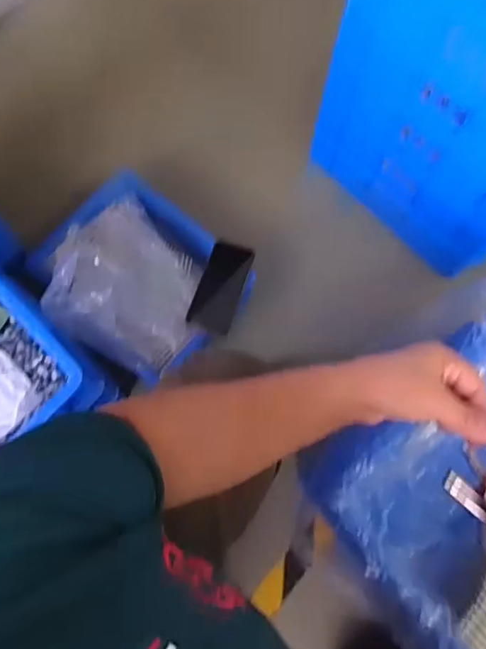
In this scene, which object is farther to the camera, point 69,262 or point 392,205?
point 392,205

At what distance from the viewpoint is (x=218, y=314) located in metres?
0.86

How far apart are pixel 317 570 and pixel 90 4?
134.3 cm

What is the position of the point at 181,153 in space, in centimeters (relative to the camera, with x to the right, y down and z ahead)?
(-13.5, -37.0, 103.4)

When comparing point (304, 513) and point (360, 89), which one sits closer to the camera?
point (360, 89)

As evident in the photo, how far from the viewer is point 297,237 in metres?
1.04

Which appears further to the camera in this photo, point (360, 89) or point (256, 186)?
point (256, 186)

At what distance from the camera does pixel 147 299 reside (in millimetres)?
835

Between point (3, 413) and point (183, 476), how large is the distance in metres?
0.30

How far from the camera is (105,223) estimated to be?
89.1cm

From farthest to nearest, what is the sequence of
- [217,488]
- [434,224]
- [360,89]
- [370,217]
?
[370,217]
[434,224]
[360,89]
[217,488]

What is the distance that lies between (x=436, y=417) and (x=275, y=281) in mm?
667

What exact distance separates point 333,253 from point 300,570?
22.31 inches

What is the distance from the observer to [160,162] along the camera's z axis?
3.371 ft

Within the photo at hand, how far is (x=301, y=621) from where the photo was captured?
0.86 metres

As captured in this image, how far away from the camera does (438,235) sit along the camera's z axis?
90.9 centimetres

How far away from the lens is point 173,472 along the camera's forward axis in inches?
17.15

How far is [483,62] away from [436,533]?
599 mm

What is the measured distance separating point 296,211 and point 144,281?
0.38 metres

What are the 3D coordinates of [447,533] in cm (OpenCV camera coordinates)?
(26.1, 26.2, 70.6)

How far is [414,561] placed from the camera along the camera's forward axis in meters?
0.69

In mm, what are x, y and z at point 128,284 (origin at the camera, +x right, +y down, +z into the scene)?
(-190, -70, 817)

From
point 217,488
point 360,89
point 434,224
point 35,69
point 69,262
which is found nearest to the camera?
point 217,488
